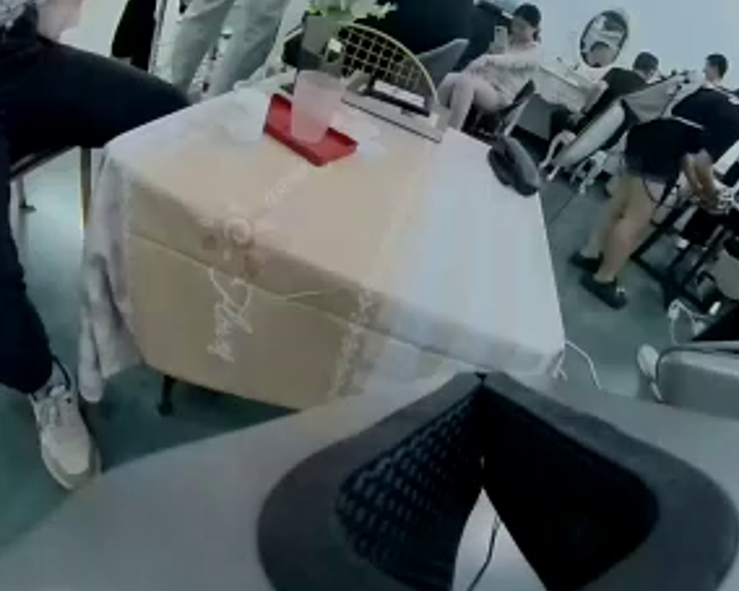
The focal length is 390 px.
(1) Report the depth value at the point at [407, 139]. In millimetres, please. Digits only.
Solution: 740
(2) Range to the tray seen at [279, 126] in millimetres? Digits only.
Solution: 610
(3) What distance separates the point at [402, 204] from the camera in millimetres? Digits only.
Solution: 570
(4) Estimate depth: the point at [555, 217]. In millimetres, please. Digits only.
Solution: 2248
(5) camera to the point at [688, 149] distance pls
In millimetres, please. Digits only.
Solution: 1145
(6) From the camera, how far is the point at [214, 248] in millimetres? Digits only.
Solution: 458
